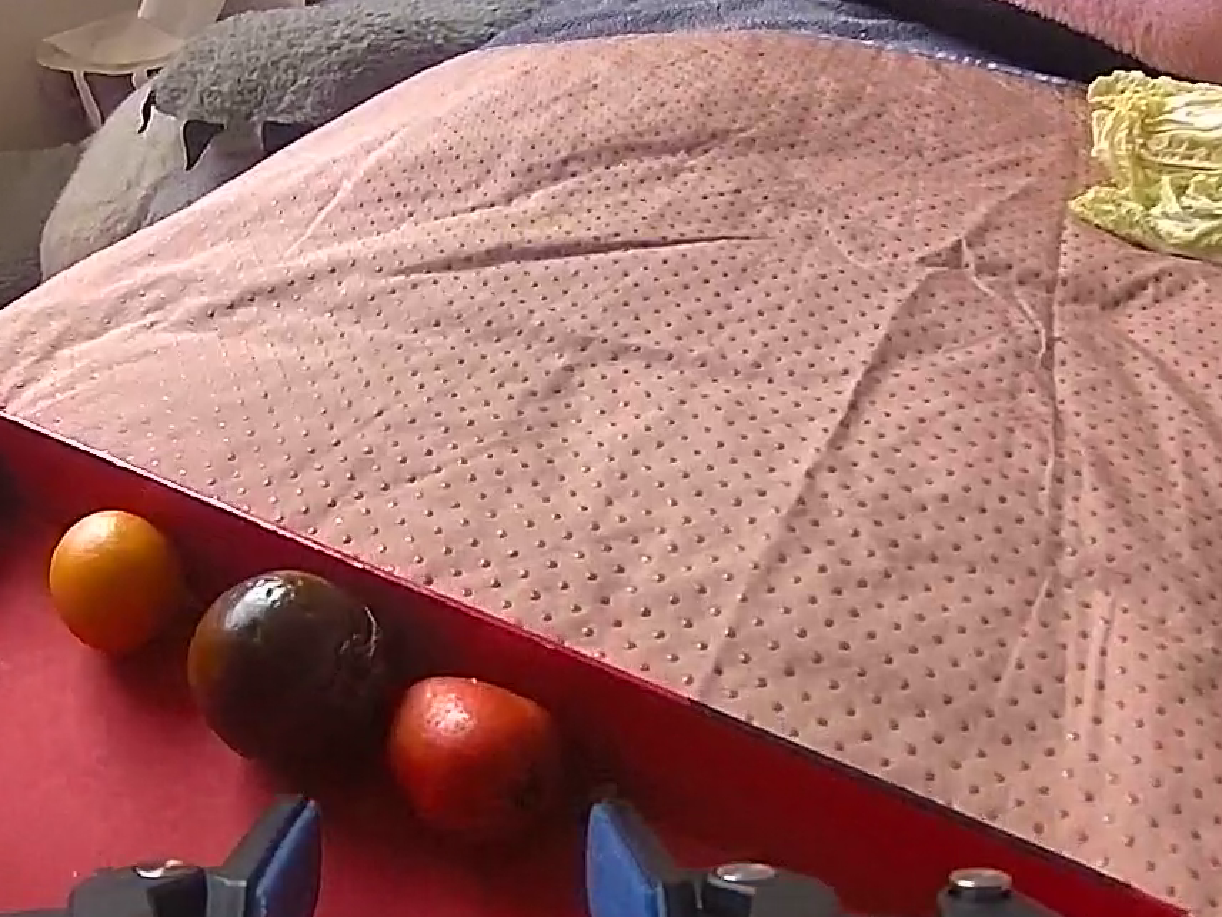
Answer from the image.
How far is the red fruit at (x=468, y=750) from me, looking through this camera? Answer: About 18.1 cm.
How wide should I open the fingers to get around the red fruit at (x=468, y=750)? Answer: About 3.1 cm.
